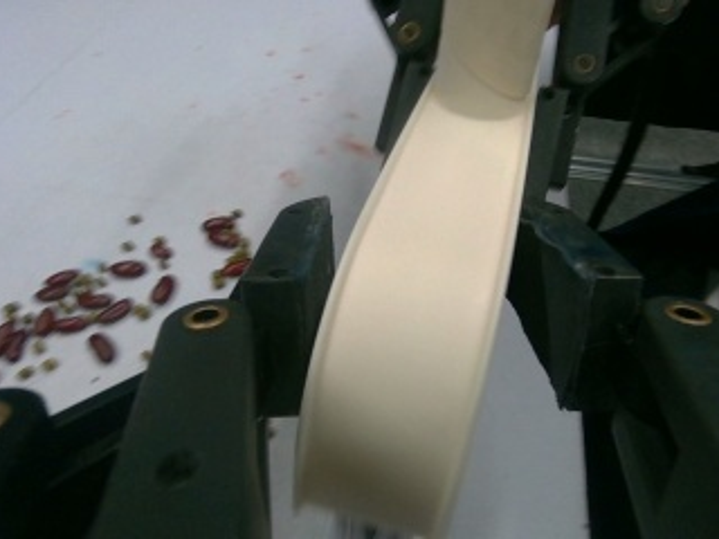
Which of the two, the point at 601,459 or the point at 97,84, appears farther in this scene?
the point at 97,84

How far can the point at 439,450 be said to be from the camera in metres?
0.07

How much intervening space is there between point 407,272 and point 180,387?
39 mm

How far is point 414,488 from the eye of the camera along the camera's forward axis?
75 millimetres

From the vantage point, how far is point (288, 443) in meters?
0.18

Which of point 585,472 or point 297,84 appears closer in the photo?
point 585,472

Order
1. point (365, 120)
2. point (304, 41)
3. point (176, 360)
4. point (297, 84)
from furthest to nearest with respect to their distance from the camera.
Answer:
1. point (304, 41)
2. point (297, 84)
3. point (365, 120)
4. point (176, 360)

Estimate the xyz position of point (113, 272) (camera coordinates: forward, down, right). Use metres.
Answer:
(0.237, 0.002, -0.115)

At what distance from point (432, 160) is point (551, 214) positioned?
0.092 ft

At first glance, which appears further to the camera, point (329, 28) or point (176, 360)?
point (329, 28)

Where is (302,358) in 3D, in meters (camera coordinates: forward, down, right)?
(0.082, 0.015, -0.009)

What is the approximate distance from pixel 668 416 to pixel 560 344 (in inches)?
0.96

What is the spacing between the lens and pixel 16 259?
9.73 inches

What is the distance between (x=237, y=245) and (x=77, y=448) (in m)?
0.18

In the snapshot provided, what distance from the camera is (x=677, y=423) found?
5.9 centimetres

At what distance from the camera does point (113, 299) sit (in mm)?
229

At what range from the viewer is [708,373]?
60 mm

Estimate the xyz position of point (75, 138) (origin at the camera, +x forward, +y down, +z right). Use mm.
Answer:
(305, -80, -171)

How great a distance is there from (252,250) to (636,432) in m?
0.20

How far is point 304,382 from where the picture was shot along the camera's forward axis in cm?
8.2

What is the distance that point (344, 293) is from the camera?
0.08 metres

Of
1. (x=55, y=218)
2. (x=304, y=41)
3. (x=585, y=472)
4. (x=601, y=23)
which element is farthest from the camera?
(x=304, y=41)

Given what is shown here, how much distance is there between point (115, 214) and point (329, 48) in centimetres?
19.6
